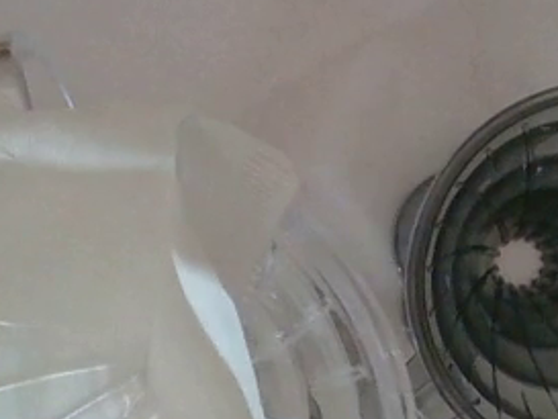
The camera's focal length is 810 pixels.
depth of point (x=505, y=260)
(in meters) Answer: 0.292 m
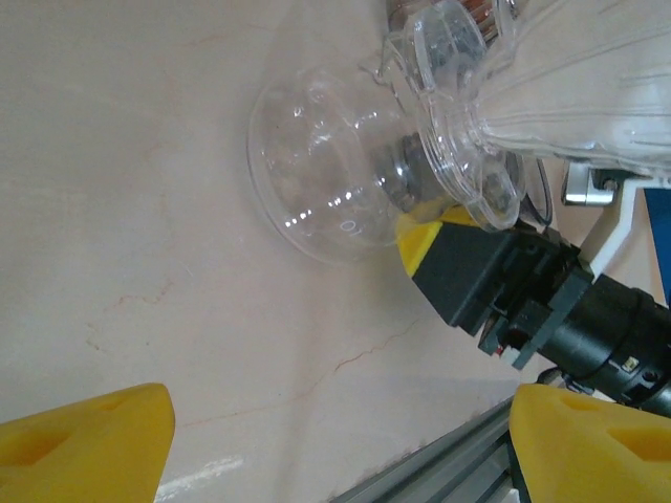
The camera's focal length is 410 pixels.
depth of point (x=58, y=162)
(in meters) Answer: 0.140 m
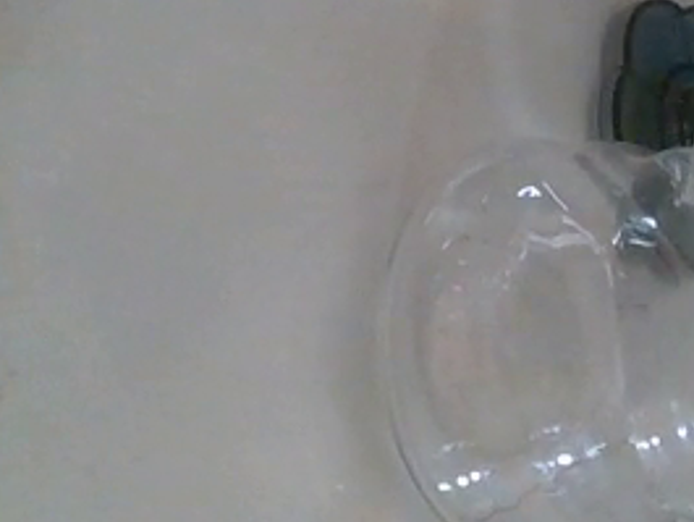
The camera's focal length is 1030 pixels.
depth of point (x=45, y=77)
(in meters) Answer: 0.202 m
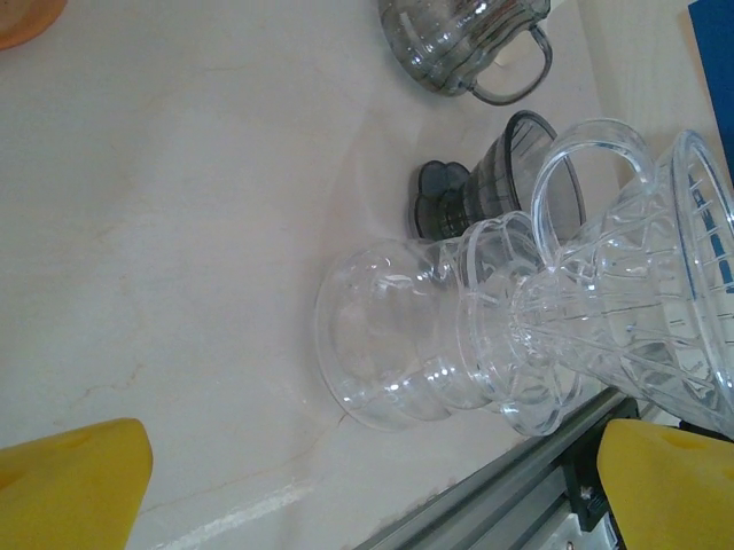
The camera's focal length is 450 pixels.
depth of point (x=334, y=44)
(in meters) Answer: 0.292 m
